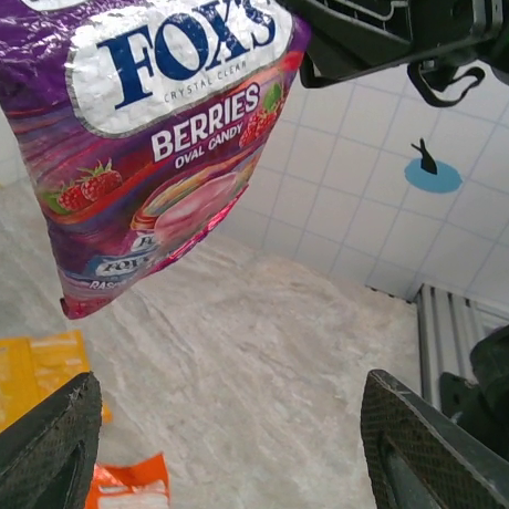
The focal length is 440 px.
Q1. Which side of the image, left or right, is farther from the bulging purple packet located at x=142, y=87?
A1. Right

Q2. Suppose a sound pulse were emitted from the camera. Which would it hit later, the orange packet located at x=139, y=486 or the bulging purple packet located at x=142, y=87?
A2. The orange packet

Q3. Subtracting the camera distance of the bulging purple packet located at x=142, y=87 from that of the orange packet located at x=139, y=486, is the result negative or positive?
A3. Positive

Q4. Where should a highlight box go to cover the orange packet located at x=139, y=486, left or right?
A4. Left

